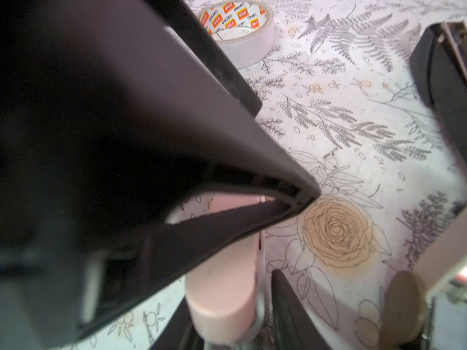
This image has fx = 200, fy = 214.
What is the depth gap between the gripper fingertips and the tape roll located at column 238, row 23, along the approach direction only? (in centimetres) 23.0 cm
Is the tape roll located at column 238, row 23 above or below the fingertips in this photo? Above
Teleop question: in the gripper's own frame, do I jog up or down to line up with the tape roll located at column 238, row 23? Up
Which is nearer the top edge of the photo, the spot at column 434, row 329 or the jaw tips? The jaw tips
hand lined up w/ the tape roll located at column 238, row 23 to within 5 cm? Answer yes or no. No
